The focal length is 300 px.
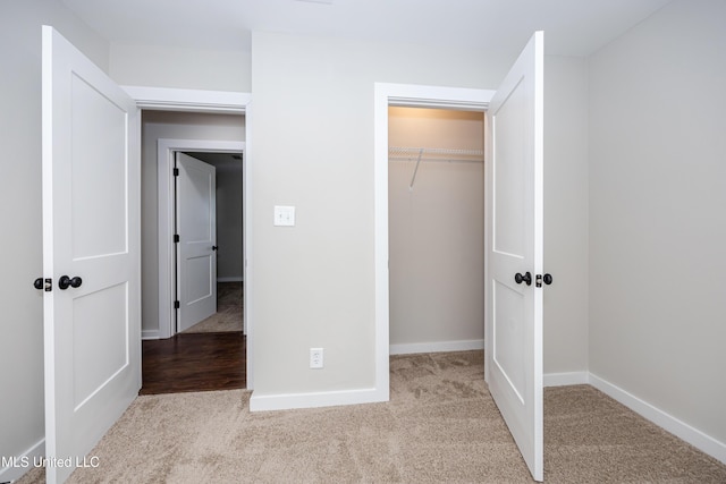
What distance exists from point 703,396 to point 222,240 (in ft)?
23.0

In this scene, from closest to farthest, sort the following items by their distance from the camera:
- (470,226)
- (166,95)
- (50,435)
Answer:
(50,435) < (166,95) < (470,226)

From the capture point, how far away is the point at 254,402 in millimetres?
1815

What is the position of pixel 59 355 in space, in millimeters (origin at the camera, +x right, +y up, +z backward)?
(-1314, -491, -1284)

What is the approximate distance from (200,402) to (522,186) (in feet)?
7.56

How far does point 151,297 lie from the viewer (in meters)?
3.10

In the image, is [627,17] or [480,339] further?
[480,339]

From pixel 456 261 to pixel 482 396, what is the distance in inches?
45.7

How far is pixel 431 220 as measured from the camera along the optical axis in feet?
8.90

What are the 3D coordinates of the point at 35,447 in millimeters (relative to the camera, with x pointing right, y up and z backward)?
(-1581, -992, -1433)

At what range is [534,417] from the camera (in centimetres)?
129

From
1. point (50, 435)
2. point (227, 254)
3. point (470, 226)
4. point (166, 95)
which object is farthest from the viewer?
point (227, 254)

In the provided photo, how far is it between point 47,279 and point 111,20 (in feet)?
5.05

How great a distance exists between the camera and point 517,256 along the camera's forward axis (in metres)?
1.51

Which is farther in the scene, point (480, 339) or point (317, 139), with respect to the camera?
point (480, 339)

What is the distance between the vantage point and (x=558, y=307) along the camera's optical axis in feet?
6.97

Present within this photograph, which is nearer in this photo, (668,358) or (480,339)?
(668,358)

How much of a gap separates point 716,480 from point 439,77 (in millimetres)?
2466

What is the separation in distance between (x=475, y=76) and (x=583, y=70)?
0.83m

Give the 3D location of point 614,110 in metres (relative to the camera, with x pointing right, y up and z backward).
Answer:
(1.62, 0.85, -1.92)

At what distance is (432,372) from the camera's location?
2299 mm

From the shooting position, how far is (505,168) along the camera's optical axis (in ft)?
5.57

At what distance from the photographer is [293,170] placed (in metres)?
1.84
